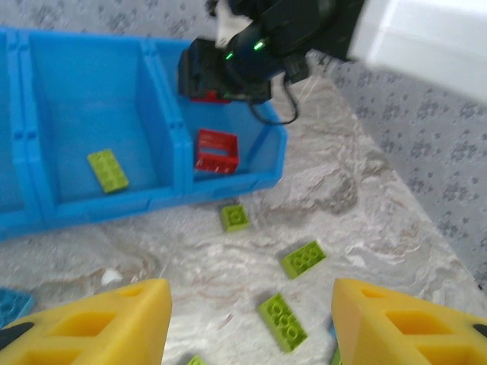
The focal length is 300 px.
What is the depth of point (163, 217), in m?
0.411
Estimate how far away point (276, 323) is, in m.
0.367
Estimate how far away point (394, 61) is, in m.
0.201
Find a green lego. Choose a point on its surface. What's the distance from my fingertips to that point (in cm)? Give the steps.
Where the fingertips would meet: pixel (251, 295), depth ~ 9.3 cm
Green lego: pixel (281, 322), depth ~ 37.2 cm
Forward = object depth - fingertip depth = 37.2 - 9.3 = 27.9 cm
Right of the fingertips ~ 4.1 cm
Down from the fingertips ~ 14.0 cm
Straight-line distance = sqrt(forward**2 + right**2 + down**2) = sqrt(27.9**2 + 4.1**2 + 14.0**2) = 31.5 cm
